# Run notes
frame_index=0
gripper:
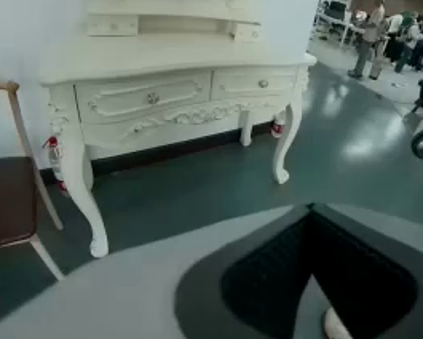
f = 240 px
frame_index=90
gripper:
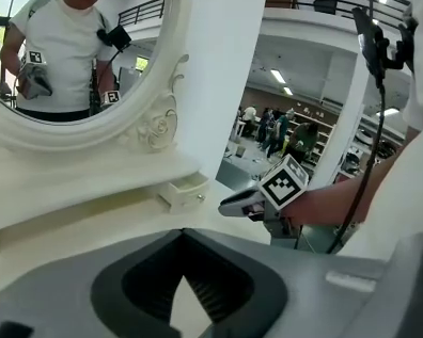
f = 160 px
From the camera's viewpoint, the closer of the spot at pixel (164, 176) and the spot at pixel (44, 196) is the spot at pixel (44, 196).
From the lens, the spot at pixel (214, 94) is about 683 mm away.
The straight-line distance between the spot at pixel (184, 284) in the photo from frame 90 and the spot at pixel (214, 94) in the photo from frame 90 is 692 mm.
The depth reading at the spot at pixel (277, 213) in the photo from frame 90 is 312 mm.
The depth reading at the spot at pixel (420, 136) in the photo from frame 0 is 178 mm.
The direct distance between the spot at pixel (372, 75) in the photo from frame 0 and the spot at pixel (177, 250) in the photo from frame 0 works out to 5556 mm.
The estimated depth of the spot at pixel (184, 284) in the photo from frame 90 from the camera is 268 mm.
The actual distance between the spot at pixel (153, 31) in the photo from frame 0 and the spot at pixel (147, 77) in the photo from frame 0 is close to 366 mm.
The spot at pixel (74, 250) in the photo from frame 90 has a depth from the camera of 219 mm.
